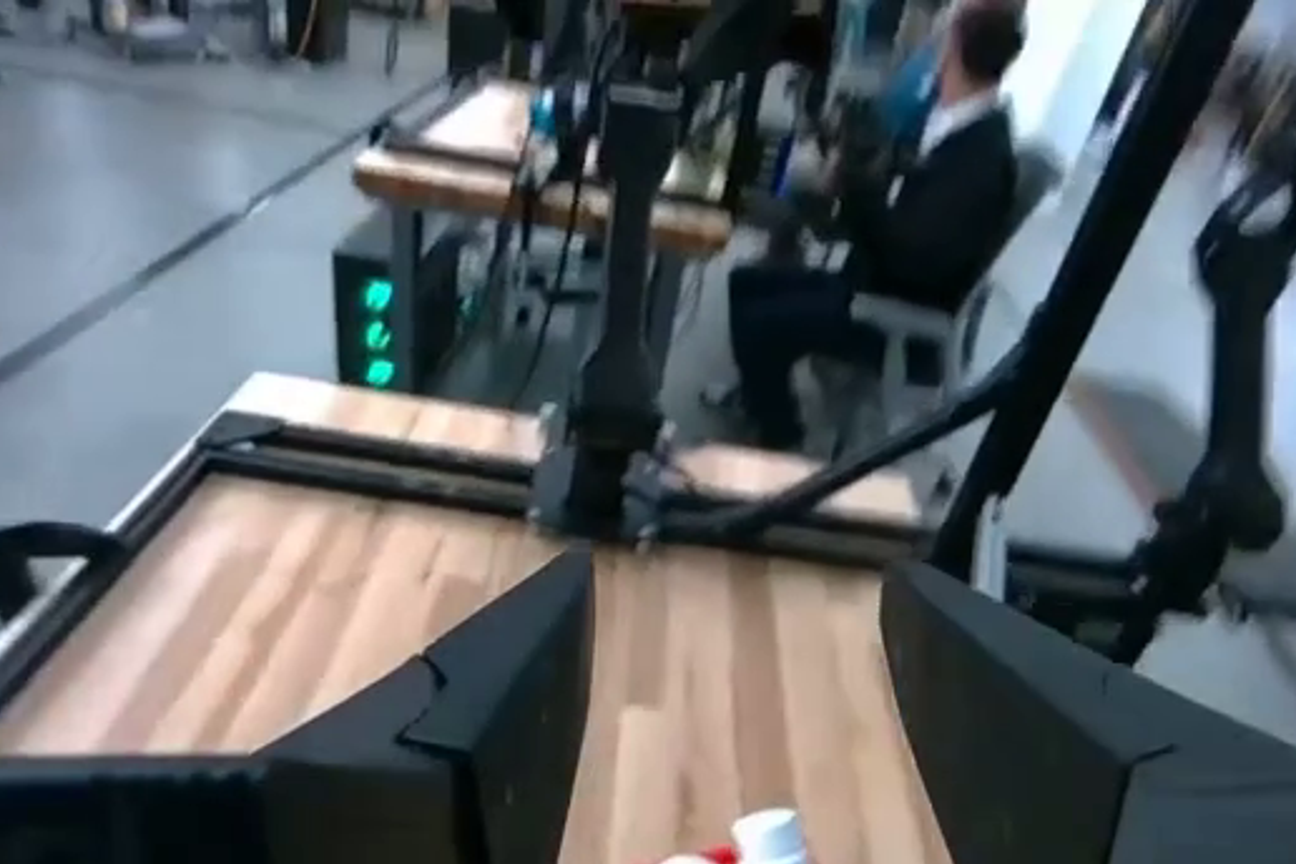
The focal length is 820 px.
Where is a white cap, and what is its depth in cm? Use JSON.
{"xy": [767, 832], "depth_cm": 46.3}
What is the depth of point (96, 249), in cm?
283.6
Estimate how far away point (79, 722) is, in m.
0.532
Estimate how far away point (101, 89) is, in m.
4.254
